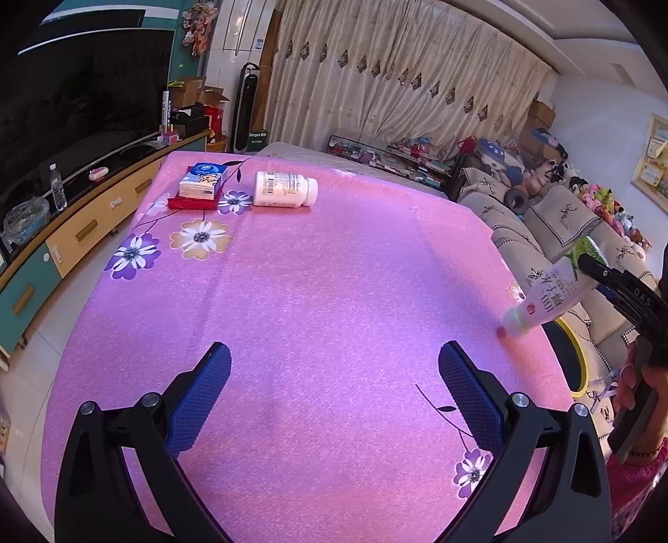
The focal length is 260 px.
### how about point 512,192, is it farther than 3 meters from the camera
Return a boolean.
false

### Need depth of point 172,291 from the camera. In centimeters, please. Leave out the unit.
19.9

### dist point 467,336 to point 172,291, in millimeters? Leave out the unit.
304

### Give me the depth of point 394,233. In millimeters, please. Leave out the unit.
362

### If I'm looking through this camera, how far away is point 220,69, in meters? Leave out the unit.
1.577

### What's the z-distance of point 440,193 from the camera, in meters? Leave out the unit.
2.231

